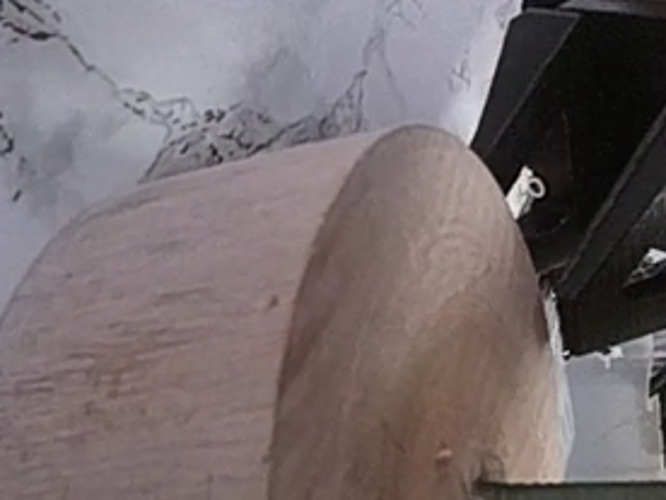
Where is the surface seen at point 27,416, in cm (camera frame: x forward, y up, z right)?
(9.0, -1.9, -3.6)

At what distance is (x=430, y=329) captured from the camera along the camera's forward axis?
0.100 meters

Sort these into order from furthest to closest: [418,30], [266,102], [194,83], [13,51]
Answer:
1. [418,30]
2. [266,102]
3. [194,83]
4. [13,51]

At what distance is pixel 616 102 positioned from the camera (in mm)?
200

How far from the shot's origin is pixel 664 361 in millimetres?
684

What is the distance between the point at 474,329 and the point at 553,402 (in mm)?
43

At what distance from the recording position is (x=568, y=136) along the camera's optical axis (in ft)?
0.651

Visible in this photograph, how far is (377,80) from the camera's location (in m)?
0.220

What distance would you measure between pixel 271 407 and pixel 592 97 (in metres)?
0.156

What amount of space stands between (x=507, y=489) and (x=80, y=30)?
95 mm

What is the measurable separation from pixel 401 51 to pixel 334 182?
6.16 inches

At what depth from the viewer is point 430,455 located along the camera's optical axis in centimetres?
9.6

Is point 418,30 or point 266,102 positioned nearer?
point 266,102

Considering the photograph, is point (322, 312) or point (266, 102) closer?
point (322, 312)

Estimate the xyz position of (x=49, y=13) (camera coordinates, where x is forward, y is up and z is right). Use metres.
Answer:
(0.118, 0.038, -0.043)

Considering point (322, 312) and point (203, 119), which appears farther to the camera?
point (203, 119)

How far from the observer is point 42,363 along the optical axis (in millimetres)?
93

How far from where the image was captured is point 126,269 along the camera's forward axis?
0.096 metres

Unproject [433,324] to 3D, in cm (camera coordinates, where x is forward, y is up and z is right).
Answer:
(10.1, -0.9, 1.3)

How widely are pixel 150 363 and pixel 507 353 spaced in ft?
0.201

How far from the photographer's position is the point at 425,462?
95 millimetres

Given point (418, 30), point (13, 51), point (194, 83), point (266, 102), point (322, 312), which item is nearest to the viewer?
point (322, 312)
